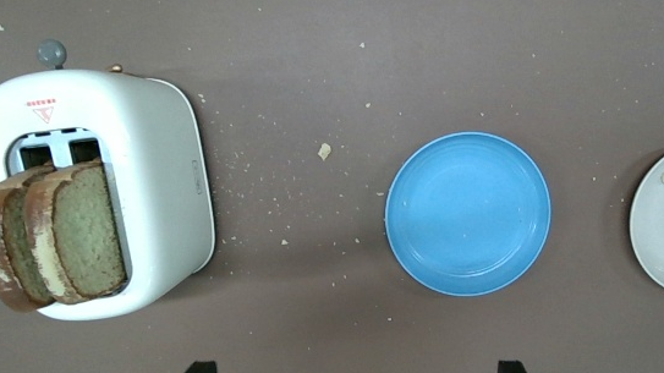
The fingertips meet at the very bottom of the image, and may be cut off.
You're looking through the wrist camera. How would you move to aim straight at the blue plate near (467, 208)?
a: 10 centimeters to the left, then 1 centimeter up
b: 10 centimeters to the right, then 1 centimeter up
b
Operator question: how far should I jog the arm left/right and up/down to center on the white toaster near (71, 116)?
a: 26 centimeters to the left, then 11 centimeters down
b: 26 centimeters to the right, then 11 centimeters down
c: 26 centimeters to the left, then 11 centimeters up
d: 26 centimeters to the right, then 11 centimeters up
c
Along the approach direction, how far must the gripper still advance to reach the bread slice near (71, 226)?
a: 20 centimeters
b: 9 centimeters
a
gripper to the bread slice near (71, 226): go left or go right?
a: right
b: left
b
How far must the end effector move forward until its tips are level with the white toaster near (71, 116)?
a: 50 centimeters
b: 24 centimeters
b
How much reach is still needed along the approach axis to get level with the blue plate near (467, 208)?
a: 42 centimeters
b: 29 centimeters
c: 60 centimeters
a
